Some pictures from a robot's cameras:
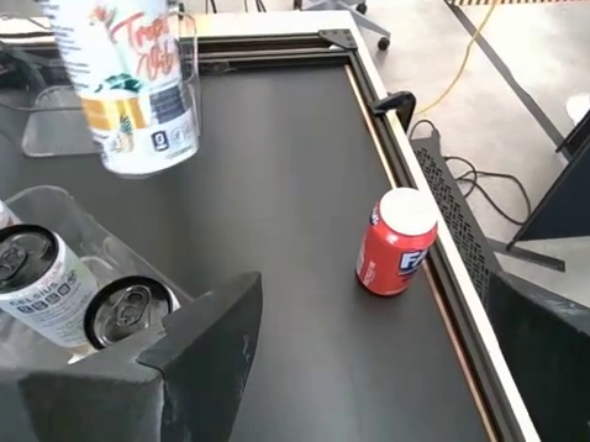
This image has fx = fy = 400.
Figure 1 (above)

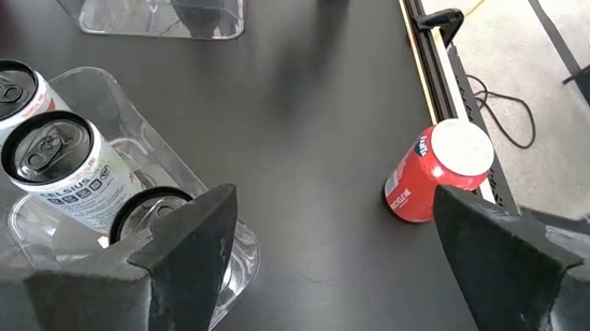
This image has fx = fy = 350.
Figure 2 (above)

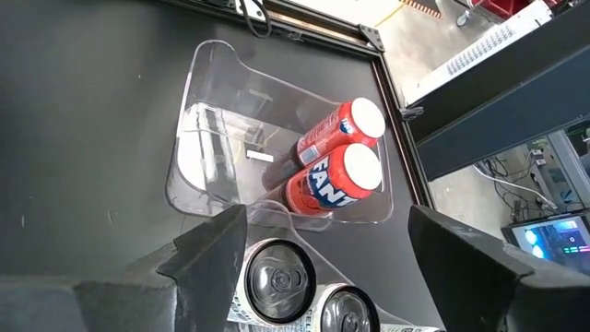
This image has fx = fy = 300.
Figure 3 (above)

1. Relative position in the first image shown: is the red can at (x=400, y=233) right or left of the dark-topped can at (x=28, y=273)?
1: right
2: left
1
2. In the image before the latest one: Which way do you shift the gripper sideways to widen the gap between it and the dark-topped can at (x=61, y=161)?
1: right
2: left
1
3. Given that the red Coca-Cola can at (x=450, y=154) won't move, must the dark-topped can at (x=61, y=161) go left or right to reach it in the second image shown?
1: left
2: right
2
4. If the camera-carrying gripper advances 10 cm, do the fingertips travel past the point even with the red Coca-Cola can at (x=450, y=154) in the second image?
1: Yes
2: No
2
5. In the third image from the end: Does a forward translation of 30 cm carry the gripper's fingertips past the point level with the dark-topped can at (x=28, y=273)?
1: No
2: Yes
2
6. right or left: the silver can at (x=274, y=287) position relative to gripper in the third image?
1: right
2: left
2
